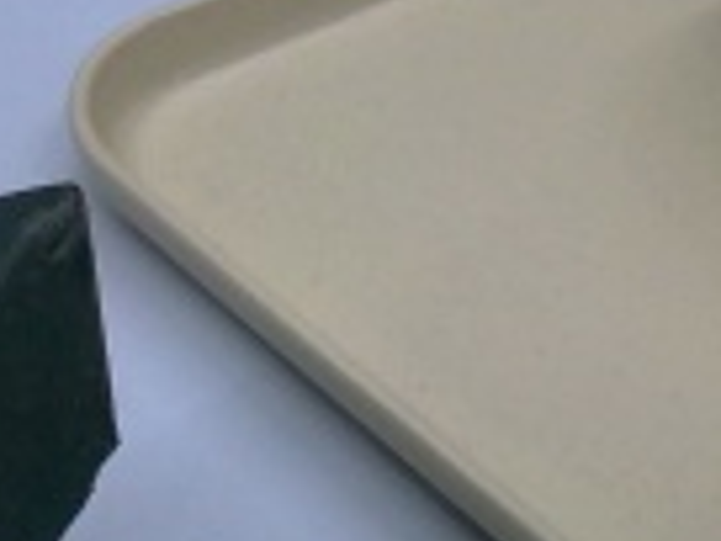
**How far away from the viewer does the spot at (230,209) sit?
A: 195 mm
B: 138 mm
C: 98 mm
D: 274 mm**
A

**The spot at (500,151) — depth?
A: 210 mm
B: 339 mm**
A

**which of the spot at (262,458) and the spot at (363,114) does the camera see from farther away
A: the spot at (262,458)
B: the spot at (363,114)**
B

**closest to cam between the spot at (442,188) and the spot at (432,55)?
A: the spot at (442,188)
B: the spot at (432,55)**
A

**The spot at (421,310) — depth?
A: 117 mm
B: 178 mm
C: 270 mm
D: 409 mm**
B

